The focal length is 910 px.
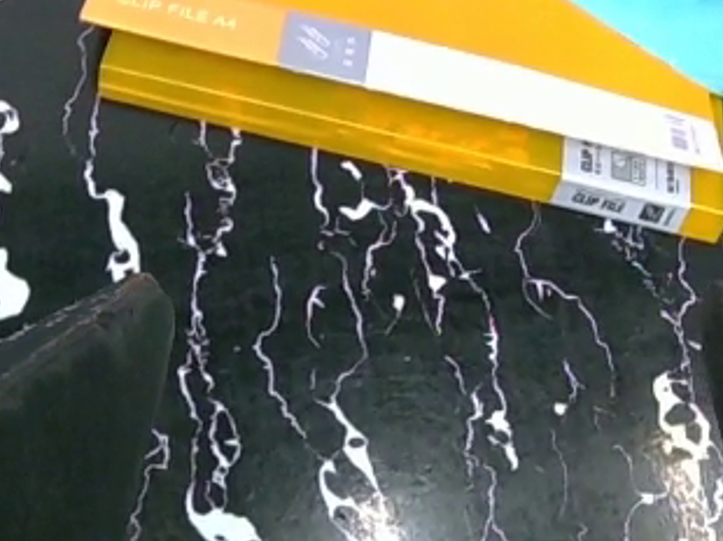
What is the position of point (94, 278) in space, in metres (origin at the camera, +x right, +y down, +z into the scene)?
(-0.114, 0.003, 0.404)

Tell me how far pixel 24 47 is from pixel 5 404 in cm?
36.8

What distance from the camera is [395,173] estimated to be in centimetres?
44.2

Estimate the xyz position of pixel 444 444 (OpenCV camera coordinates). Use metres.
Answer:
(0.038, 0.077, 0.412)

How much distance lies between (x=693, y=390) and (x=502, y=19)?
20.9cm

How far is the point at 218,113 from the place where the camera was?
1.400 feet

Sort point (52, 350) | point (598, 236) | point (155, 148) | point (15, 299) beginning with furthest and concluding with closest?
point (598, 236)
point (155, 148)
point (15, 299)
point (52, 350)

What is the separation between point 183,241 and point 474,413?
15.2cm

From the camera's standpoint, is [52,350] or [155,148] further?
[155,148]

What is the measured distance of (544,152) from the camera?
1.440ft

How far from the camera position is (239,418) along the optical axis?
1.312 ft

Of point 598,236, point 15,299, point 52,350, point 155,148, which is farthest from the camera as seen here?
point 598,236

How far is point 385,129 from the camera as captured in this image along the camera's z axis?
0.43m

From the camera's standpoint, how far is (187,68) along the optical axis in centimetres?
41.6

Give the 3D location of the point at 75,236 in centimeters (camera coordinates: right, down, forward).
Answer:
(-12.3, -1.5, 40.8)

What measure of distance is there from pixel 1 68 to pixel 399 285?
0.677 ft

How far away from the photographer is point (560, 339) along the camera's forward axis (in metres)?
0.43

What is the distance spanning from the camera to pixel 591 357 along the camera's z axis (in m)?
0.43

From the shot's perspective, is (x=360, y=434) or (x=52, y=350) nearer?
(x=52, y=350)

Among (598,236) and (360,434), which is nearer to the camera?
(360,434)

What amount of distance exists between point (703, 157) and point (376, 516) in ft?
0.77

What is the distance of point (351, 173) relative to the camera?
1.436 feet

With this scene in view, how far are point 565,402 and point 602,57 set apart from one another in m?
0.18
